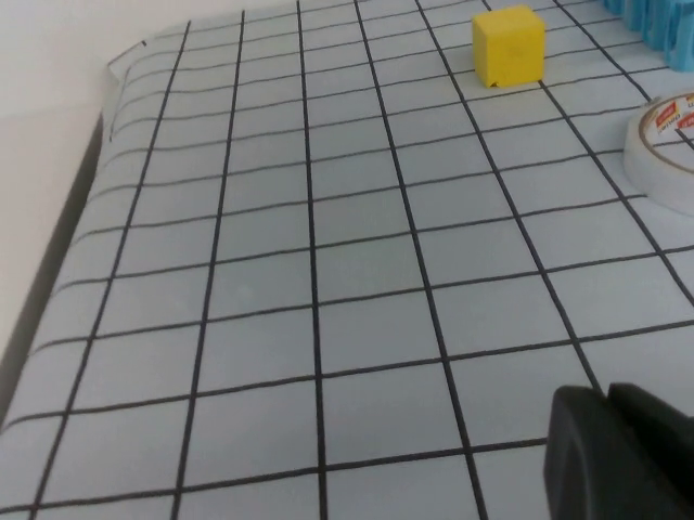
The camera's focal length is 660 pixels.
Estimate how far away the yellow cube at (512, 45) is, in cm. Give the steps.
True span ≈ 5.1 cm
Opposite edges: (472, 47), (544, 44)
Span in pixels = √((544 - 472)² + (47 - 44)²) = 72 px
Depth = focal length · true span / span in pixels = 660 · 5.1 / 72 = 46.7 cm
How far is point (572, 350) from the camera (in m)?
0.275
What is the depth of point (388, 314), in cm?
30.5
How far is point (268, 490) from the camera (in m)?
0.238
